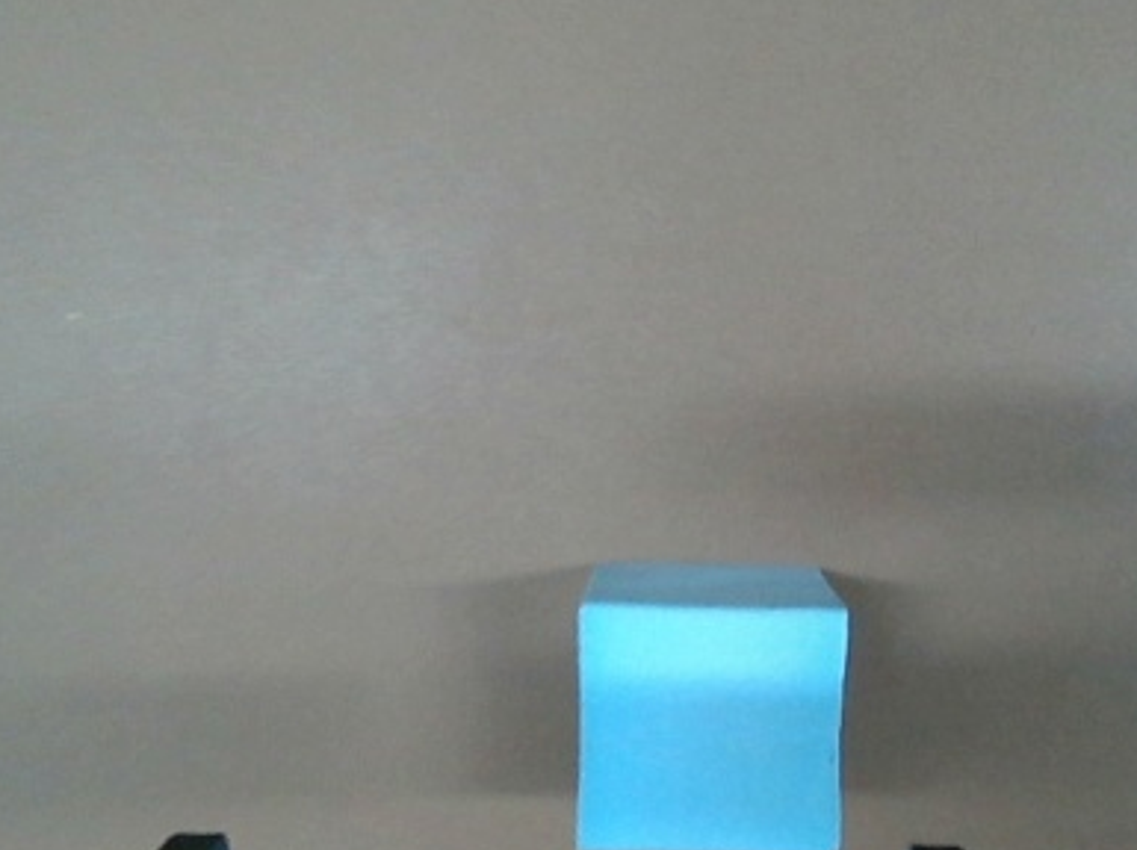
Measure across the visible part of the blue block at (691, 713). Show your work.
True size ~ 5.8 cm
Opposite edges: (581, 711), (843, 718)
Apparent size = sqrt((843 - 581)**2 + (718 - 711)**2) = 262 px
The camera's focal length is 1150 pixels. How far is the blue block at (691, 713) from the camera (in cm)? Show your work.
Distance from the camera = focal length * true size / apparent size = 1150 * 5.8 / 262 = 25.5 cm
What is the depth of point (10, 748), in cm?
31.8
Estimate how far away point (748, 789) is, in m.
0.26
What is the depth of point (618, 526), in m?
0.31
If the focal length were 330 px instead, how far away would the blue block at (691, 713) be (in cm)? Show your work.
Distance from the camera = focal length * true size / apparent size = 330 * 5.8 / 262 = 7.3 cm
